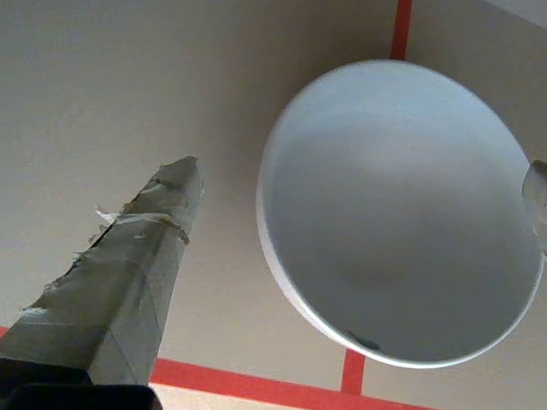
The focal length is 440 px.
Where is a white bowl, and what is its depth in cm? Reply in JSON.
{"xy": [400, 245], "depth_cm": 19.4}
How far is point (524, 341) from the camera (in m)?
0.228
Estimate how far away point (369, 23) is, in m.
0.250
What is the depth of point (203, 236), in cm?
18.7
